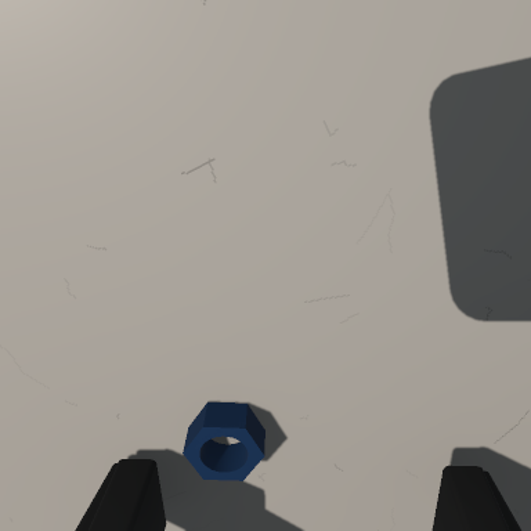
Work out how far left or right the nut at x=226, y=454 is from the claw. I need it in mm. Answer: left: 14 millimetres
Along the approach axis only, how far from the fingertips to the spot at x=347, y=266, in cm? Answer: 0.5 centimetres
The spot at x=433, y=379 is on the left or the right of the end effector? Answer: right
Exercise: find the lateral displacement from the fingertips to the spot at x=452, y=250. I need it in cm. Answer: right: 2.4 centimetres
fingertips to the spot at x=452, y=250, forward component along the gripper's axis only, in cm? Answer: 0.6 centimetres
